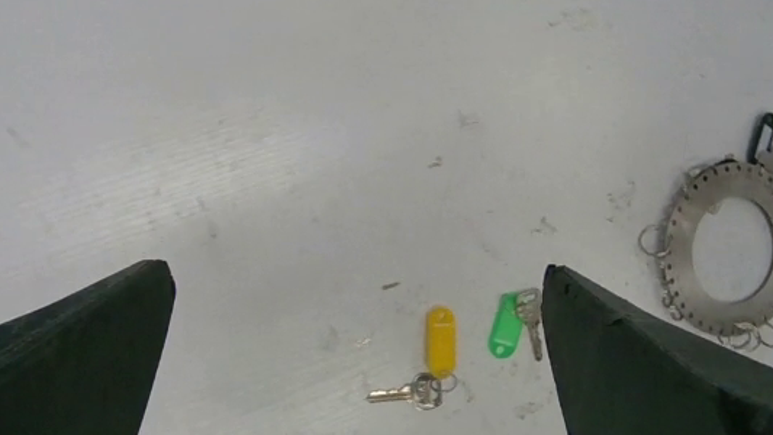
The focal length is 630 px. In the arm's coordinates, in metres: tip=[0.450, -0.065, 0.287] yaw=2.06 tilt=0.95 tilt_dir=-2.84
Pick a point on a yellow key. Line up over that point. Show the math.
Yellow key: pixel (441, 325)
Spot straight below the gripper: (268, 245)
Gap right in the picture ≈ 0.120 m
Gap up in the picture ≈ -0.056 m
Picture right, in the arm's axes = (cos(yaw), sin(yaw)) = (cos(2.06), sin(2.06)) = (-0.470, 0.883)
Picture up, in the arm's axes = (-sin(yaw), cos(yaw)) = (-0.883, -0.470)
Move = gap right · picture right + gap up · picture up = 0.120 · (-0.470, 0.883) + (-0.056) · (-0.883, -0.470) = (-0.007, 0.132) m
Target = tip + move = (0.450, -0.065) + (-0.007, 0.132) = (0.443, 0.067) m
Length of the move = √((-0.007)² + 0.132²) = 0.132 m
Lined up before moving (within 0.02 m)? 0.132 ≥ 0.02, so no
